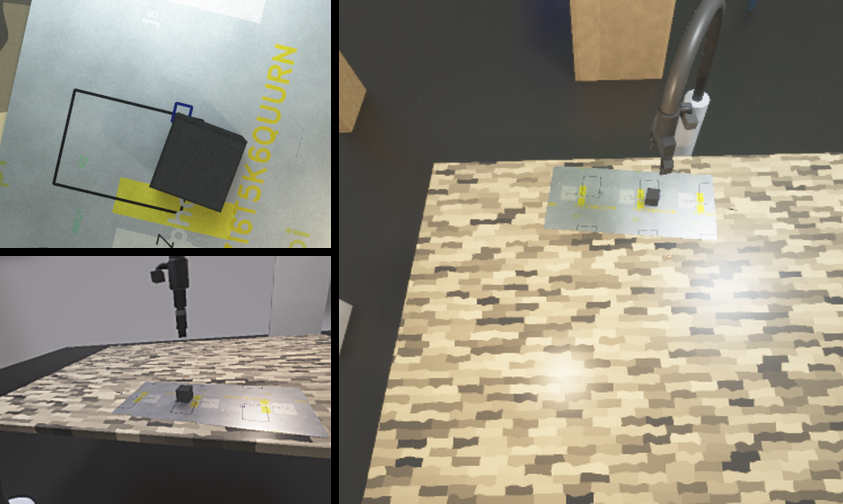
- Can you estimate how far the point at [81, 232] is from the block near [199, 162]? Roughly is fine.
- 10cm
- I'd like the distance from the camera to the point at [152, 70]. Roughly is fine.
- 33cm
- I'd like the distance from the camera to the block near [199, 162]. Roughly is fine.
- 29cm
